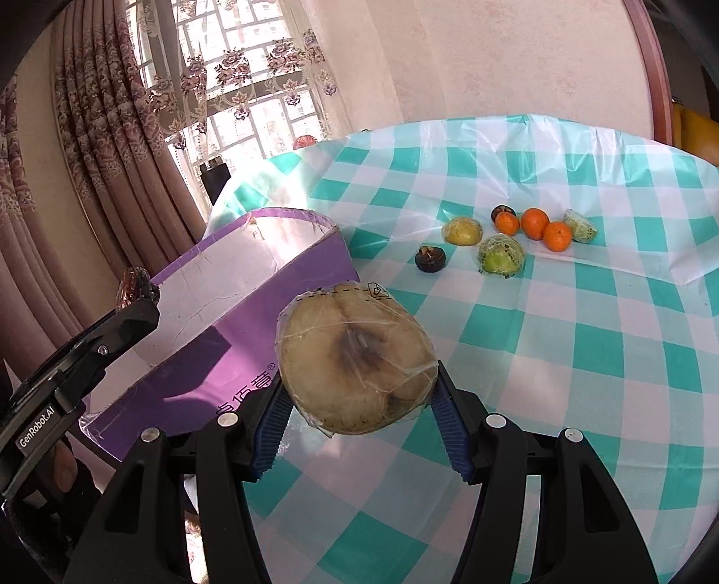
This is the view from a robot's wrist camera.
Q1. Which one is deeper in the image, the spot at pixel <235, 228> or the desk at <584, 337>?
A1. The spot at pixel <235, 228>.

